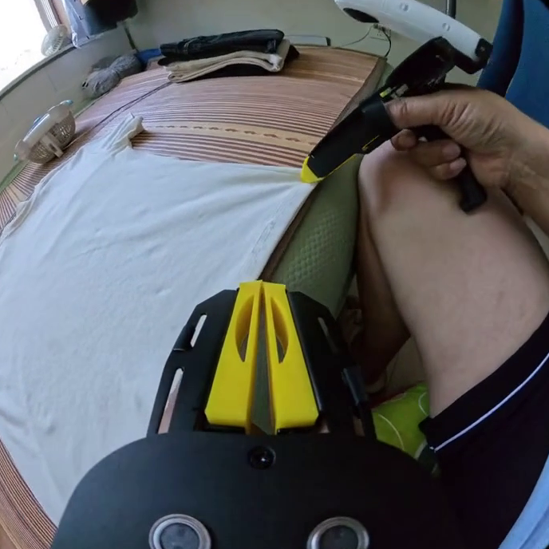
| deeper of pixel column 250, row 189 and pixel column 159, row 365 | Pixel column 250, row 189. |
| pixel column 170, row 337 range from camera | 29.9 cm. |
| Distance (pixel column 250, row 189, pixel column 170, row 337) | 29.3 cm. |
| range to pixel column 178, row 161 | 46.7 cm. |
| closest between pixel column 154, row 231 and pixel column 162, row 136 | Pixel column 154, row 231. |
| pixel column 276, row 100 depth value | 57.4 cm. |
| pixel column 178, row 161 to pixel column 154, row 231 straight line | 20.8 cm. |
